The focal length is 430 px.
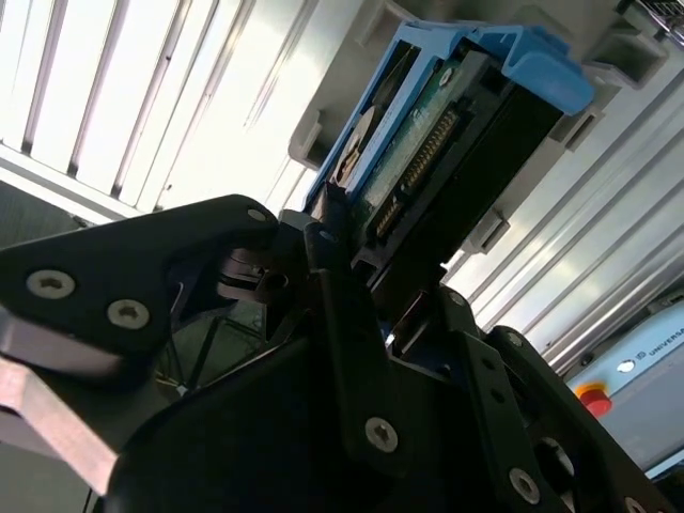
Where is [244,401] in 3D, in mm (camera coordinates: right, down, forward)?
(-15, 23, 67)

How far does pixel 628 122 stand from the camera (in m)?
0.356

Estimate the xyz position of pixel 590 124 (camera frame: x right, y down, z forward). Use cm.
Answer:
(19.6, -10.2, 32.8)

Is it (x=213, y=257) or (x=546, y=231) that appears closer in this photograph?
(x=213, y=257)

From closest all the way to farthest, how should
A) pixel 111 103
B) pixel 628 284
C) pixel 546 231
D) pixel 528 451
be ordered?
1. pixel 528 451
2. pixel 111 103
3. pixel 546 231
4. pixel 628 284

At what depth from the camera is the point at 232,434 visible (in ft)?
0.202

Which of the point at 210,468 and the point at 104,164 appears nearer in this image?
the point at 210,468

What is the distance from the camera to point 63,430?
0.062m

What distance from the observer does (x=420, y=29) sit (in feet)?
0.543

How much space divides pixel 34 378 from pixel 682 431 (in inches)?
26.42

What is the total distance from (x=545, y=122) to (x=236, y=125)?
30.2cm

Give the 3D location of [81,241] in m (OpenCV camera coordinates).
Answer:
(-0.047, -0.002, 0.076)

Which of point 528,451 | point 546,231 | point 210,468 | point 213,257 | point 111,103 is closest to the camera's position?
point 210,468

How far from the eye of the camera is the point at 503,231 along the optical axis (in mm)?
375

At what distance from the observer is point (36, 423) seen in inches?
2.54

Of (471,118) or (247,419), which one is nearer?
(247,419)

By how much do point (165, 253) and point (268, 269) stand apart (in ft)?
0.104

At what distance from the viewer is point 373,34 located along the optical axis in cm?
31.3

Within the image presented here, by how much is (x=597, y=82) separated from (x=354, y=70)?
190 mm

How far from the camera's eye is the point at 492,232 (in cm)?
38.1

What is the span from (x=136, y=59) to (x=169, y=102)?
39 millimetres

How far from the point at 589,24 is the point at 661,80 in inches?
3.30

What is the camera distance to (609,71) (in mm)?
299
